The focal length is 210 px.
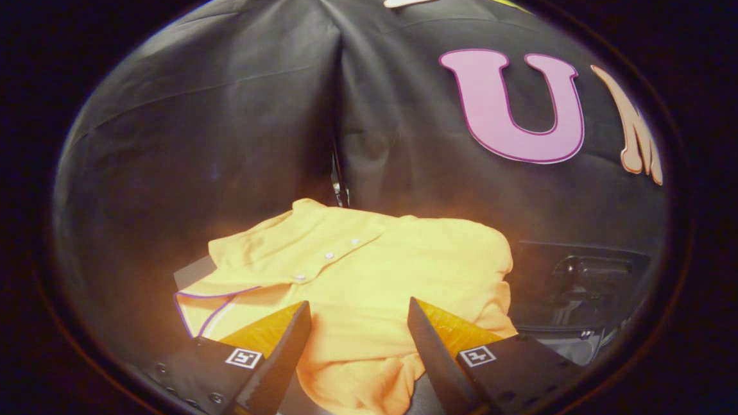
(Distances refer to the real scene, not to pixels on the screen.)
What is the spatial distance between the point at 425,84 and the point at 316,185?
0.381m

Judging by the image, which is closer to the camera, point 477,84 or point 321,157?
point 477,84

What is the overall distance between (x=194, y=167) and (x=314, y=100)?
1.022 ft

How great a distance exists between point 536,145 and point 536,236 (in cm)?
24.0

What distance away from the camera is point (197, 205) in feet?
1.089

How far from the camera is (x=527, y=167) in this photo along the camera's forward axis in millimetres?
342

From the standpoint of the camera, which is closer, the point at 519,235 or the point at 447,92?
the point at 447,92

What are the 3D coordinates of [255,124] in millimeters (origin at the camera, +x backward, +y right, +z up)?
(-360, -234, 203)

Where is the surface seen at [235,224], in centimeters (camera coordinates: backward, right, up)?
(-39.5, -29.2, -3.7)

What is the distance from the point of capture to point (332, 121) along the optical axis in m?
0.479

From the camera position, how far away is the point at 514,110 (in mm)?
297

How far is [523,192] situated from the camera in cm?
36.9

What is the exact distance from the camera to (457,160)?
444 millimetres

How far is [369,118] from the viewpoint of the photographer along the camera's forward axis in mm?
476

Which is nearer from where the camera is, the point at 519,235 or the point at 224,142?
the point at 224,142

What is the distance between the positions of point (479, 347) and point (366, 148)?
517 millimetres

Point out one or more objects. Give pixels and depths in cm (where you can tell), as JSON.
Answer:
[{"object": "sleeve cuff", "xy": [206, 304]}, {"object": "yellow polo shirt", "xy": [360, 271]}, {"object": "black booth wall", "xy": [206, 124], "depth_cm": 29.4}]

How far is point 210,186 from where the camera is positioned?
1.121ft
